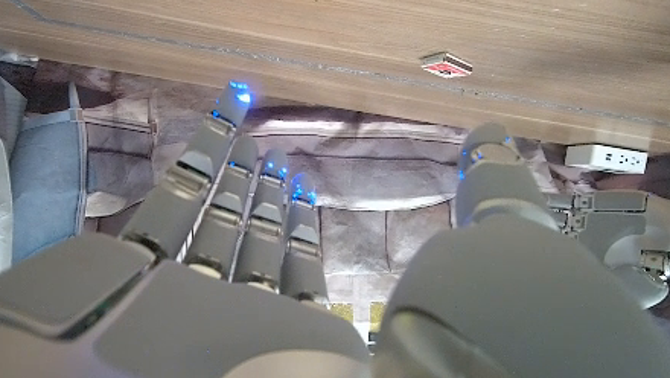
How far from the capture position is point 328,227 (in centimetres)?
80.6

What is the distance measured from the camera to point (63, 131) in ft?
2.176

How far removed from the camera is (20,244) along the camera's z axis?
631mm

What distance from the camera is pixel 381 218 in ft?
2.880

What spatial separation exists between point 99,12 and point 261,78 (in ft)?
0.919

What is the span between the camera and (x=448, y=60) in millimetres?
443

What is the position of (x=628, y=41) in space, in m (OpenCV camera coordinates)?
(0.279, -0.130, 0.379)

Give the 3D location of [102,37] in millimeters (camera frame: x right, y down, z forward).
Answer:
(-362, -218, 493)

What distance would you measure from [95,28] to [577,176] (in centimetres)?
107.7

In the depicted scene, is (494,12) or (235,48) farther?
(235,48)

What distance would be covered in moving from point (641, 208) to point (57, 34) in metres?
0.807

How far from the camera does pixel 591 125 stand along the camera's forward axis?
2.339 ft

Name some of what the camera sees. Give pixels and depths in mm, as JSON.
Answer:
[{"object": "matches", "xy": [445, 66], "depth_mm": 454}]

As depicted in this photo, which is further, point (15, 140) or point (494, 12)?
point (15, 140)

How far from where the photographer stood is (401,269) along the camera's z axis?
2.871 feet

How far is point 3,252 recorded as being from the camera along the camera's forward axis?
1.935 ft

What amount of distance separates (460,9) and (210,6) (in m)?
0.259
